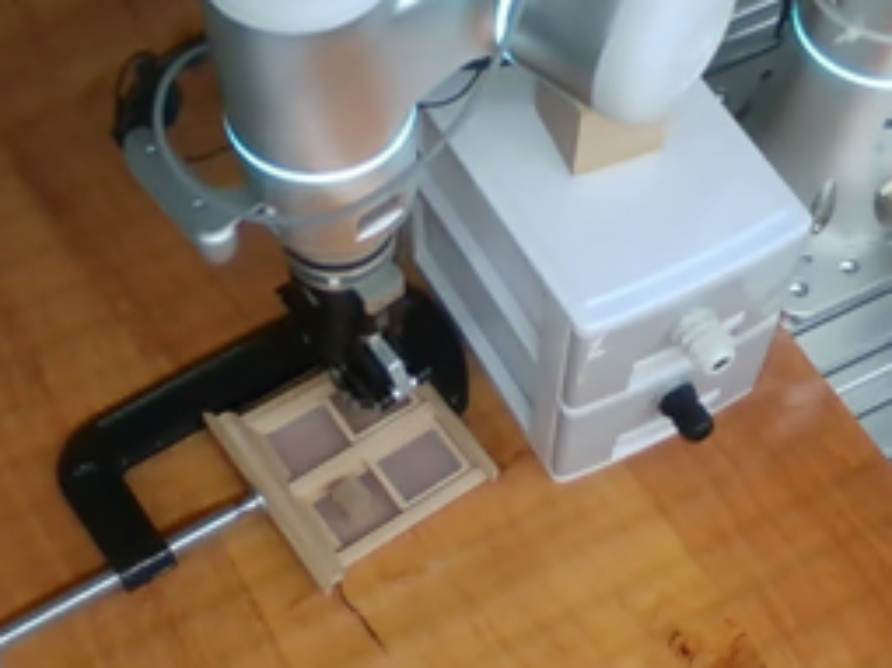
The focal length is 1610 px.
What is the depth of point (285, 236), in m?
0.879
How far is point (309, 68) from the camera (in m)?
0.750
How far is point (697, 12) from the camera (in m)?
0.761
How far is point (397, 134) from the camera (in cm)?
82.8
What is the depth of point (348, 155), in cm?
81.2
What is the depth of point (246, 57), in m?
0.752
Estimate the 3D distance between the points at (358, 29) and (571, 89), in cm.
11.7
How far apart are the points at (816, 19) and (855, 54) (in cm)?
3.5
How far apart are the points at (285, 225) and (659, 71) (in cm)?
22.3
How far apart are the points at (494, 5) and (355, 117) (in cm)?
8.7
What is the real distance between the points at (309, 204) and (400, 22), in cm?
12.6
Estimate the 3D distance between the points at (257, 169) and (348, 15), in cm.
13.7
